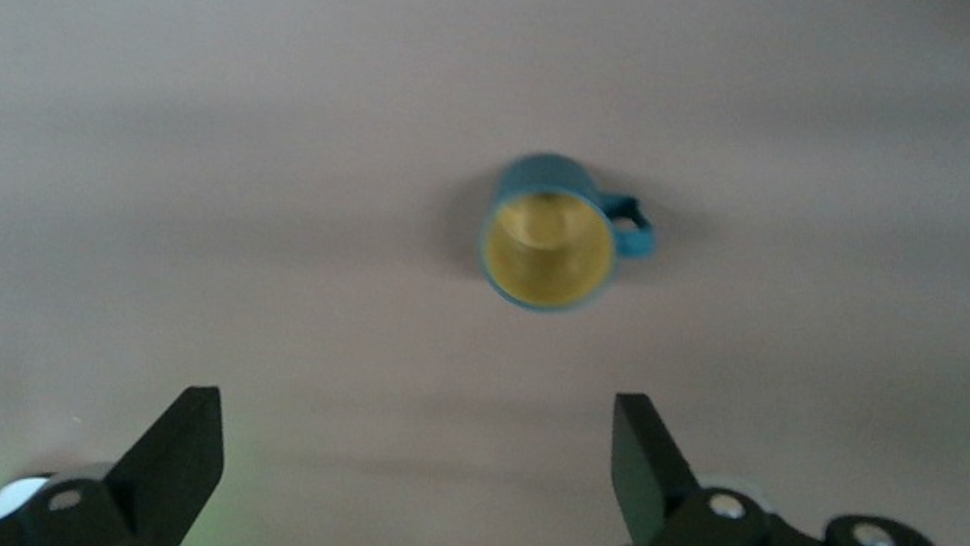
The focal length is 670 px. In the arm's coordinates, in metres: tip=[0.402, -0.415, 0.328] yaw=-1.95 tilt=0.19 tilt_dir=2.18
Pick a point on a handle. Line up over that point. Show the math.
Handle: at (636, 242)
Where the gripper would land: (493, 150)
Offset right in the image: about 0.091 m
Offset up in the image: about -0.040 m
Image right, in the arm's axes = (cos(yaw), sin(yaw)) = (cos(-1.95), sin(-1.95)) = (-0.370, -0.929)
Image up, in the arm's axes = (-sin(yaw), cos(yaw)) = (0.929, -0.370)
Move = offset right * image right + offset up * image up = 0.091 * (-0.370, -0.929) + (-0.040) * (0.929, -0.370) = (-0.071, -0.070) m
New position = tip + move = (0.402, -0.415) + (-0.071, -0.070) = (0.331, -0.485) m
Length of the move = sqrt((-0.071)^2 + (-0.070)^2) = 0.100 m
Lined up before the move (within 0.02 m)? 0.100 >= 0.02, so no
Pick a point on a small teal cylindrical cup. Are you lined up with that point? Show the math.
Small teal cylindrical cup: at (555, 234)
Where the gripper would land: (493, 150)
Offset right in the image: about 0.044 m
Offset up in the image: about -0.060 m
Image right, in the arm's axes = (cos(yaw), sin(yaw)) = (cos(-1.95), sin(-1.95)) = (-0.370, -0.929)
Image up, in the arm's axes = (-sin(yaw), cos(yaw)) = (0.929, -0.370)
Move = offset right * image right + offset up * image up = 0.044 * (-0.370, -0.929) + (-0.060) * (0.929, -0.370) = (-0.072, -0.019) m
New position = tip + move = (0.402, -0.415) + (-0.072, -0.019) = (0.330, -0.434) m
Length of the move = sqrt((-0.072)^2 + (-0.019)^2) = 0.074 m
Lined up (within 0.02 m)? 0.074 >= 0.02, so no
